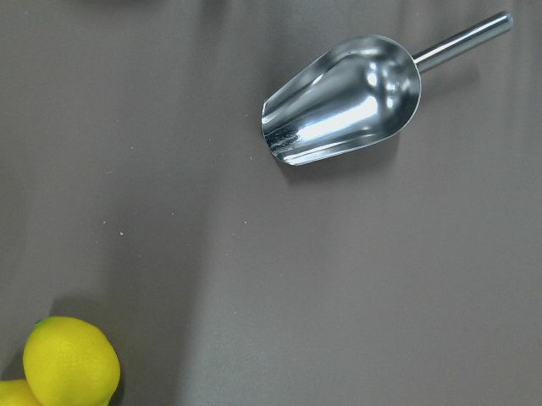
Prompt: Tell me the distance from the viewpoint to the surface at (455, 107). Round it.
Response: The surface at (455, 107) appears at a camera distance of 15 in.

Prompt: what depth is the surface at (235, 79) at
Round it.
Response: The estimated depth of the surface at (235, 79) from the camera is 15 in.

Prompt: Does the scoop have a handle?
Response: Yes, it does.

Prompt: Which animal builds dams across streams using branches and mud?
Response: The beaver

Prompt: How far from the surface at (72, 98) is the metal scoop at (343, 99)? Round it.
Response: The real-world distance between the metal scoop at (343, 99) and the surface at (72, 98) is approximately 10 in.

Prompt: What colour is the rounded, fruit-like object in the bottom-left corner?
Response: It is bright yellow.

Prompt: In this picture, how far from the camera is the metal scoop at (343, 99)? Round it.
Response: The estimated depth of the metal scoop at (343, 99) from the camera is 14 in.

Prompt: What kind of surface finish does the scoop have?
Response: Smooth and shiny

